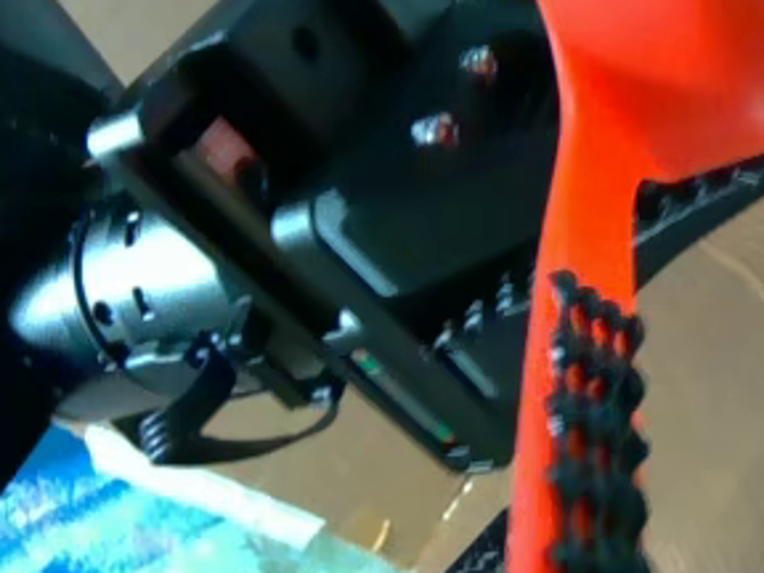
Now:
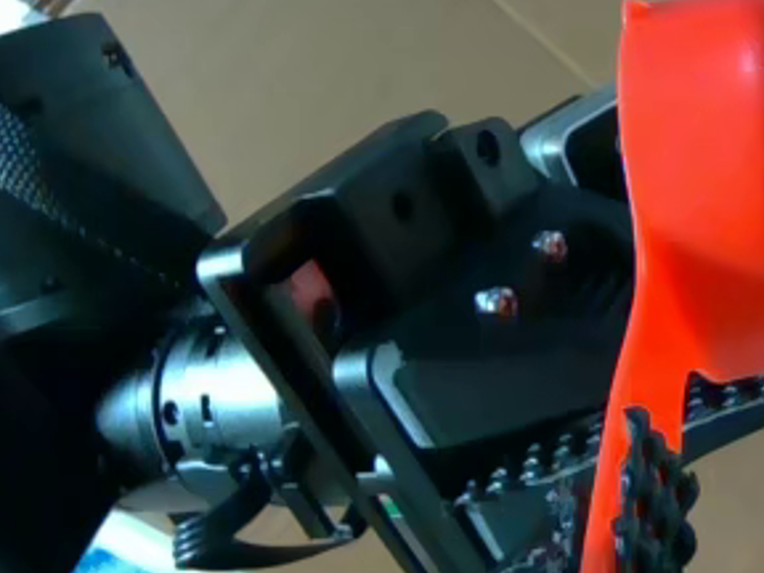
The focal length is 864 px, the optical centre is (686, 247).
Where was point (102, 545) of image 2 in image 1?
[107, 470]
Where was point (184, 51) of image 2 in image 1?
out of view
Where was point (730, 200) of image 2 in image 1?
out of view
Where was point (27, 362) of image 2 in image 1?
out of view
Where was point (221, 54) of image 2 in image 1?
out of view
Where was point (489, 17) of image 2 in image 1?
out of view
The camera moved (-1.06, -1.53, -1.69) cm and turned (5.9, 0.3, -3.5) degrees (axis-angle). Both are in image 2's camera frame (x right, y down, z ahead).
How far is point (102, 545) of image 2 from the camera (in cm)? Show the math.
Same point in image 1: (107, 470)
Lens distortion: too large to triangulate
Depth ~ 80.2 cm
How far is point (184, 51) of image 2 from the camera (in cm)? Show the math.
Same point in image 1: out of view, so can't triangulate
Depth ~ 73.3 cm
